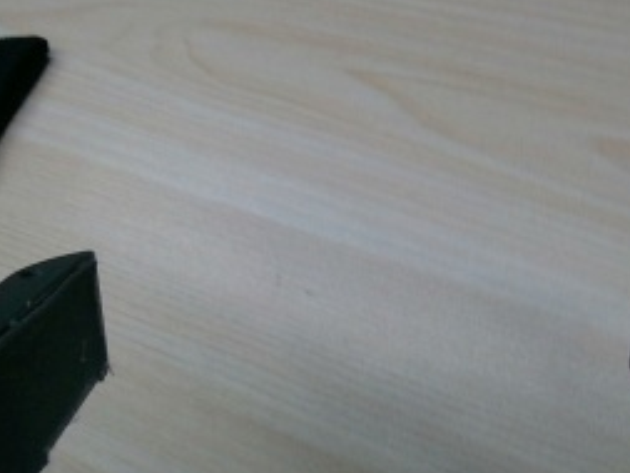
**Question:** Quick sanity check: point (412, 434) more than 9 centimeters out from the camera? Yes or no?
**Answer:** yes

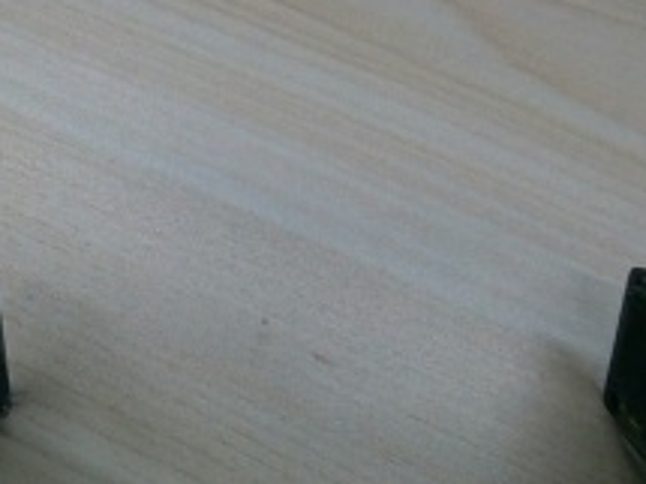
**Question:** Quick sanity check: point (130, 73) more than 5 centimeters out from the camera? Yes or no?
**Answer:** yes

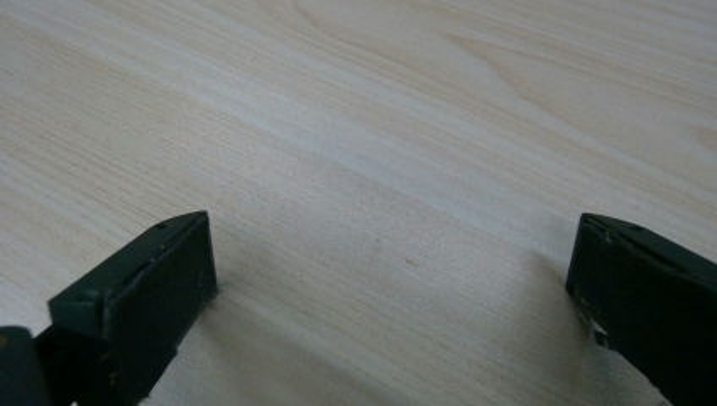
**Question:** Quick sanity check: point (151, 66) more than 8 centimeters out from the camera? Yes or no?
**Answer:** yes

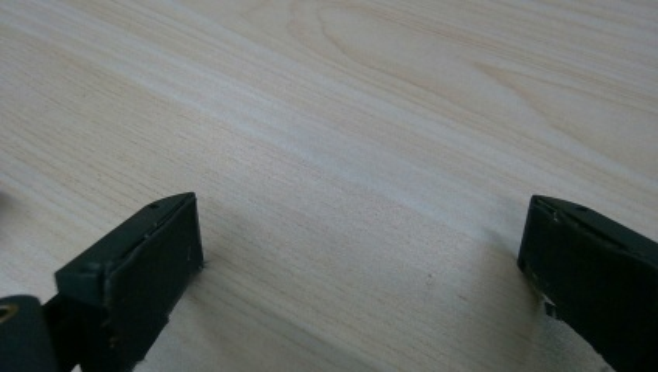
**Question:** Quick sanity check: point (36, 109) more than 30 centimeters out from the camera? Yes or no?
**Answer:** no

